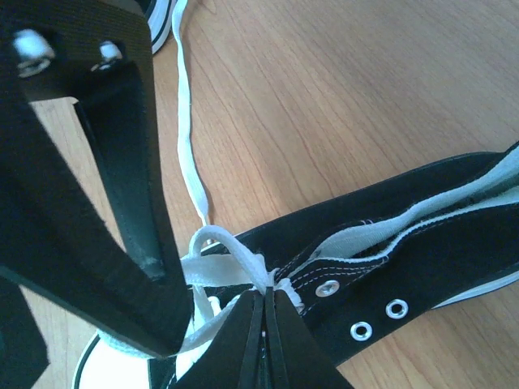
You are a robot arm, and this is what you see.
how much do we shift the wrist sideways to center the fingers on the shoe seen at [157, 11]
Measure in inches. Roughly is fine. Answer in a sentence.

To line the gripper up with the shoe seen at [157, 11], it needs to move 4 inches to the left.

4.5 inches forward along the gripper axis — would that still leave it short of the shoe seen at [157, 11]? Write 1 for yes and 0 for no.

1

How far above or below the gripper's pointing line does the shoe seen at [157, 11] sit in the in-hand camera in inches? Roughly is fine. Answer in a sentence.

Viewed through the wrist-mounted camera, the shoe seen at [157, 11] is displaced vertically from the gripper's boresight by 4 inches up.

